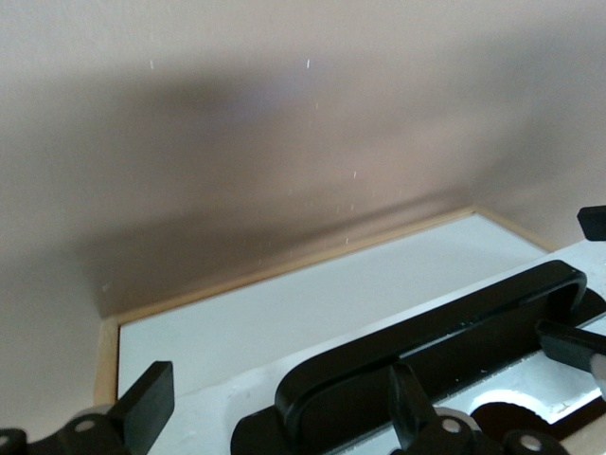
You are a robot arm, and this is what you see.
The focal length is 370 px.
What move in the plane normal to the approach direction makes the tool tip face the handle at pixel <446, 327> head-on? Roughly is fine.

7cm right and 2cm up should do it.

